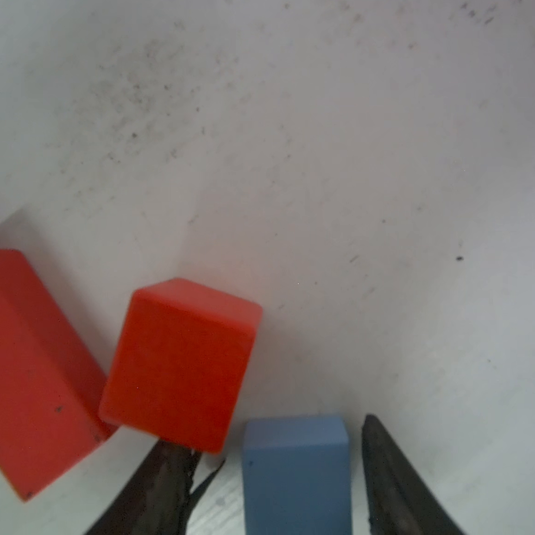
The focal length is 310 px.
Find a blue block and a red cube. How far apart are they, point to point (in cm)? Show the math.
Blue block: pixel (297, 462), depth ≈ 8.6 cm
Red cube: pixel (189, 329), depth ≈ 7.5 cm
Difference across the image ≈ 4.5 cm
Depth difference = 8.6 − 7.5 = 1.1 cm
Distance = √(difference across the image² + depth difference²) = √(4.5² + 1.1²) = 4.6 cm
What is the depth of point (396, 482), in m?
0.070
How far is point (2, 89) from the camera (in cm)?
9.3
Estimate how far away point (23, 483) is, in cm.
8.6
